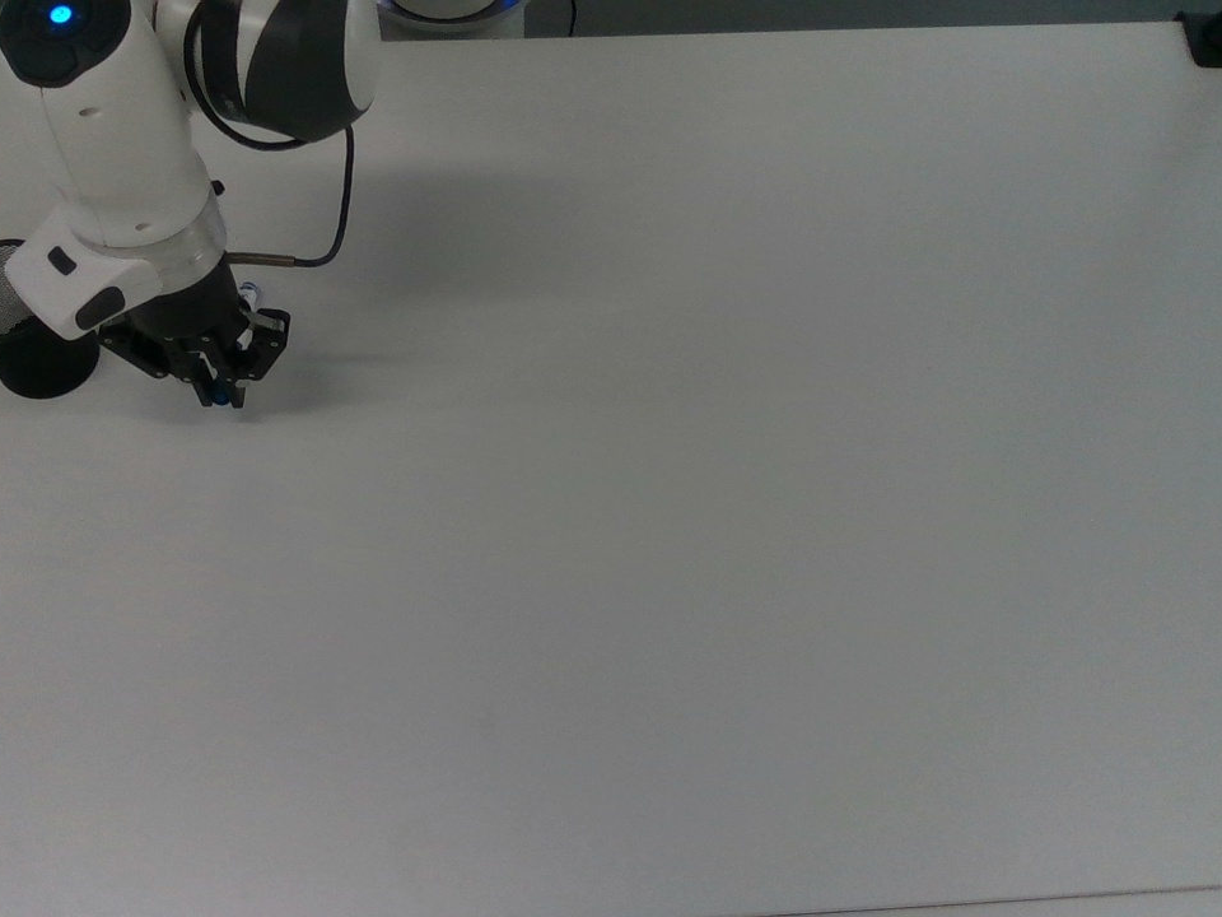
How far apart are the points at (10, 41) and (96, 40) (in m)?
0.043
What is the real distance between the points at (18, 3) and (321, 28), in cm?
15.1
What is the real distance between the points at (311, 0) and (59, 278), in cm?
22.0
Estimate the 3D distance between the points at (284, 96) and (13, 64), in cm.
13.8
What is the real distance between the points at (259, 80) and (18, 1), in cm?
12.4
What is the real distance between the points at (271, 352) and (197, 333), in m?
0.067
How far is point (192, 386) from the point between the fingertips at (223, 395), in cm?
2.9
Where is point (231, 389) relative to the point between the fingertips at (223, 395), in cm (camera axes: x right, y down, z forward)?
1.4, -0.3, -2.9
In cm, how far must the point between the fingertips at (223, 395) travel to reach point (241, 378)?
4.2
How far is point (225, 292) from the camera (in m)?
0.749
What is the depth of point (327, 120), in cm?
65.6
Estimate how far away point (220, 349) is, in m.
0.796
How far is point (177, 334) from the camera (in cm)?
74.5
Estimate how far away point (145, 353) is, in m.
0.816
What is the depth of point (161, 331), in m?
0.741
